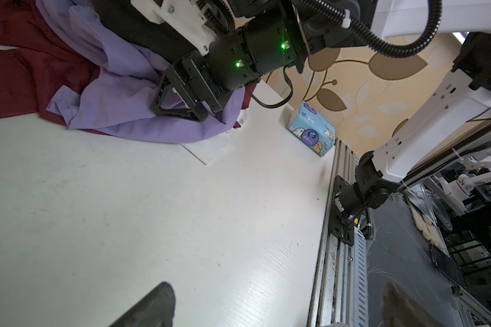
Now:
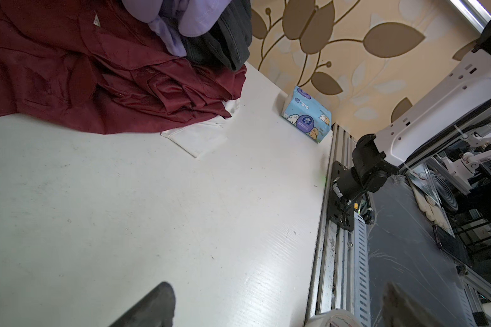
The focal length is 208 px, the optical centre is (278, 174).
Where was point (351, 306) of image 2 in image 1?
[350, 321]
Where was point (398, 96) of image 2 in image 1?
[400, 117]
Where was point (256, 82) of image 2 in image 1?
[263, 94]
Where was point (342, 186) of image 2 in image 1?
[344, 200]
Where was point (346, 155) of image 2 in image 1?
[347, 171]
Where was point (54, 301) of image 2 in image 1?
[67, 299]
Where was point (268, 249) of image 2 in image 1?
[271, 259]
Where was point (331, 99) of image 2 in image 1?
[335, 115]
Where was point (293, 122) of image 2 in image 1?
[298, 135]
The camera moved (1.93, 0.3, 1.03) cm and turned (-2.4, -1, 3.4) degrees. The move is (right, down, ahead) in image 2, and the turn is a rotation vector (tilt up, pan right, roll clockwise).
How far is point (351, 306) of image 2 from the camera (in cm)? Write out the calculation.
In image 1: (350, 321)
Lens distortion: small, but non-square pixels can throw off triangulation
Depth by eye ≈ 35.7 cm
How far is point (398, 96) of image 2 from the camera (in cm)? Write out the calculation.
In image 1: (400, 117)
Lens distortion: small
Without the rotation = (400, 117) rotated by (2.4, 1, -3.4) degrees = (403, 99)
Shift in x = 403 − 398 = 5 px, too small to triangulate
Depth by eye ≈ 64.1 cm
